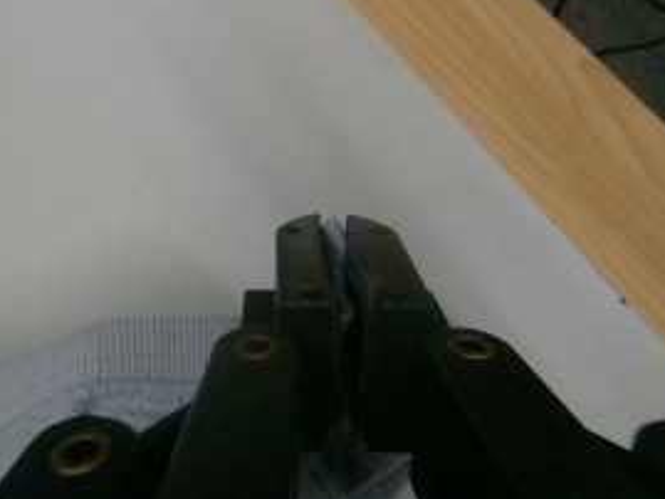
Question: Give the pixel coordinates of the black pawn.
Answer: no black pawn in this image

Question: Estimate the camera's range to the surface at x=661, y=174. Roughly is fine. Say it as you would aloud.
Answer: ten inches

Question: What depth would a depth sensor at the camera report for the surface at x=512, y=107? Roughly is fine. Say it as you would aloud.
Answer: ten inches

